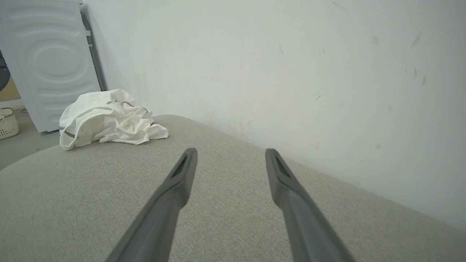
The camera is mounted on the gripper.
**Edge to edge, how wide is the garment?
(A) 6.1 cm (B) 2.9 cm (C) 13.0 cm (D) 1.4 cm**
C

